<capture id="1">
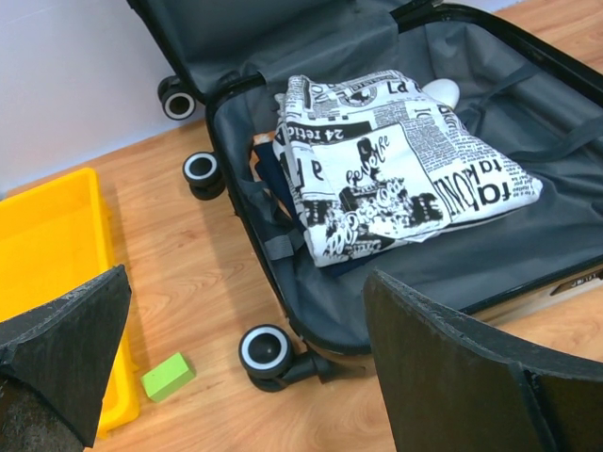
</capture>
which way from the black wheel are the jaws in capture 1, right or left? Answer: Right.
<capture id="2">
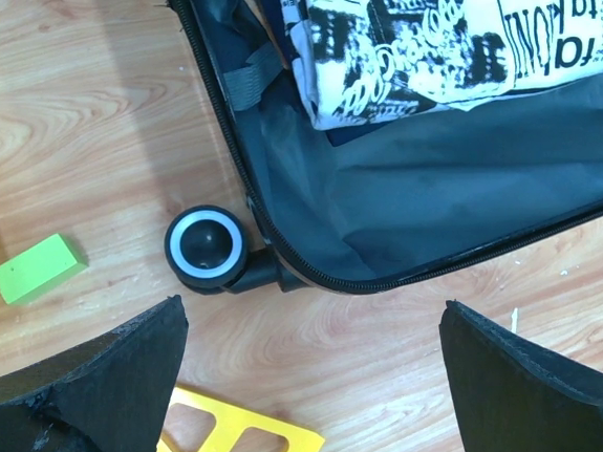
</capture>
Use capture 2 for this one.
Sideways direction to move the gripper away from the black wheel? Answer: Right.
